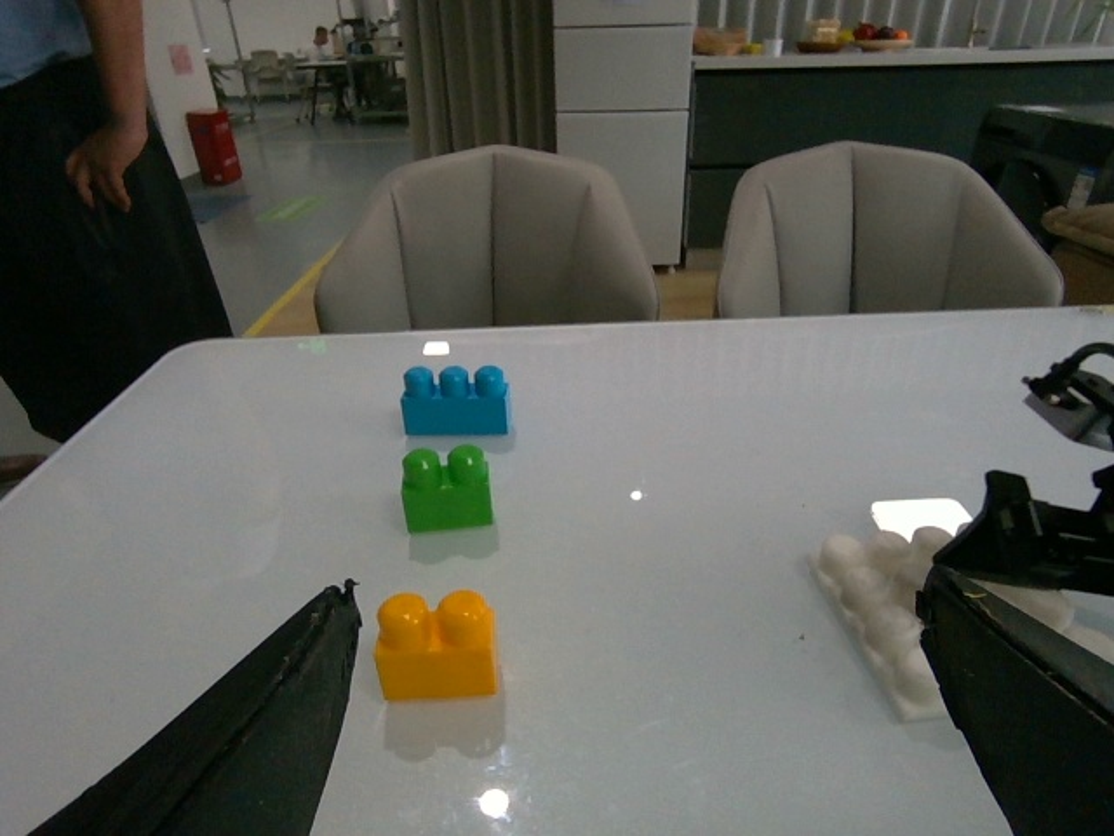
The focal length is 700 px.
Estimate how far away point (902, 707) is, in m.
0.369
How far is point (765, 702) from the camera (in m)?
0.379
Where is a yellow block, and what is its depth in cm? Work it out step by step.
Location: (436, 645)
Opposite edges: (374, 648), (494, 643)
Span in the image = sqrt((494 - 374)^2 + (648 - 643)^2) = 120 px
Physical span: about 6.4 cm
Distance from the camera = focal length * physical span / span in the image = 700 * 6.4 / 120 = 37.3 cm
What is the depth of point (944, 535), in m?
0.451
